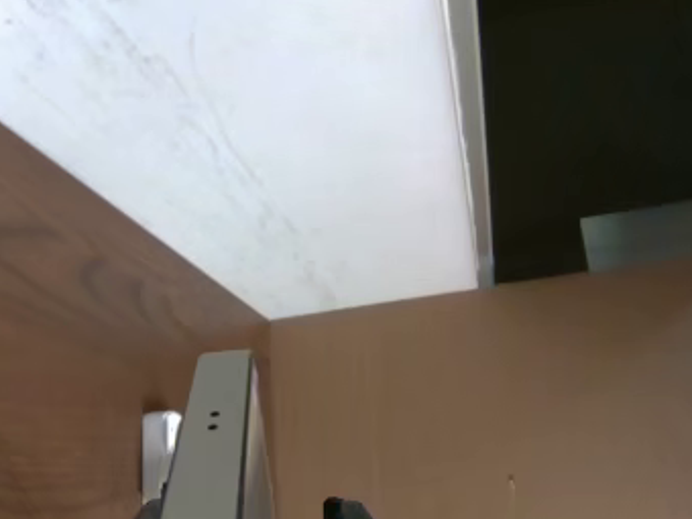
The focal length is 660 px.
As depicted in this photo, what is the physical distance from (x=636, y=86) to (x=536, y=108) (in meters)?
0.105

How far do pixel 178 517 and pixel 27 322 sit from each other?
0.497 m

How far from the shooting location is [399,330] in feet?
3.579

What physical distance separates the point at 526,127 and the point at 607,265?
1.211ft

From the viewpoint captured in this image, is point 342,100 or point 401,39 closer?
point 401,39

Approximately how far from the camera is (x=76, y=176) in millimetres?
623

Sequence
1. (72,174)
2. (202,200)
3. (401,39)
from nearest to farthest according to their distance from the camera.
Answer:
(401,39)
(72,174)
(202,200)

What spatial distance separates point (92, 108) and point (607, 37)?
477mm

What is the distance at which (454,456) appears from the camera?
997 mm

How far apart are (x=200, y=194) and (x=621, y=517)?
2.333 feet

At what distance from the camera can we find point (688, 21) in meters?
0.677

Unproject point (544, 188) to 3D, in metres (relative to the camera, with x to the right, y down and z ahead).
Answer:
(0.263, -0.094, 0.928)

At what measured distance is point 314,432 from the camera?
106.6cm

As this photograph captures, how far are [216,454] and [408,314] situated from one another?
1018 millimetres

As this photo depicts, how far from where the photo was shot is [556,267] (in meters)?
1.056

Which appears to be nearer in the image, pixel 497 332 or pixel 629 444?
pixel 629 444

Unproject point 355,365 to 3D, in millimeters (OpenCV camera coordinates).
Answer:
(13, 175, 1089)

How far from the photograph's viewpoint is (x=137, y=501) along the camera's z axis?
0.634 metres

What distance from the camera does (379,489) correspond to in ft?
3.303

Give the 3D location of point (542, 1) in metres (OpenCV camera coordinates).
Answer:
(0.166, -0.220, 0.600)

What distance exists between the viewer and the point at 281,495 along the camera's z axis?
1042mm

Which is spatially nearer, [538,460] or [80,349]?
[80,349]

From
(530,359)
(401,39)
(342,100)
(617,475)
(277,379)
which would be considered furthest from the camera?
(277,379)
